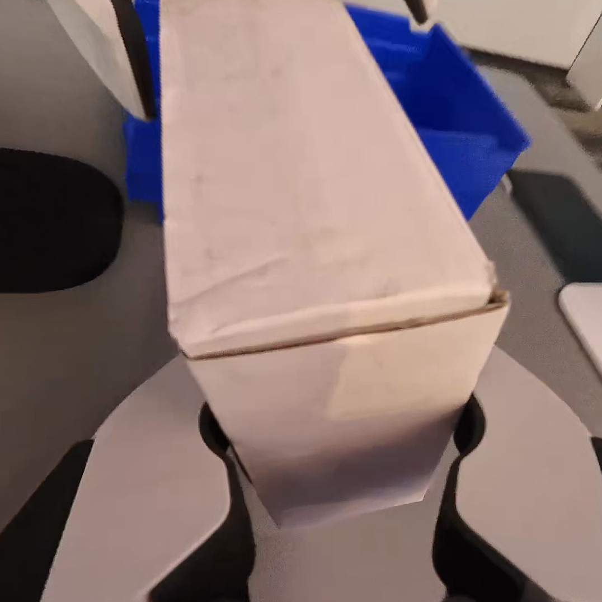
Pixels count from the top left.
* **front-most of the surface at <200, 251>, the blue bin at <451, 105>:** the surface at <200, 251>
* **depth reading for the box at <306, 174>:** 8.9 cm
* **farther of the surface at <445, 426> and the surface at <519, 46>:** the surface at <519, 46>
* **the surface at <123, 60>/the surface at <129, 359> closer to camera:** the surface at <123, 60>
* **the surface at <254, 188> z-depth:** 8.7 cm
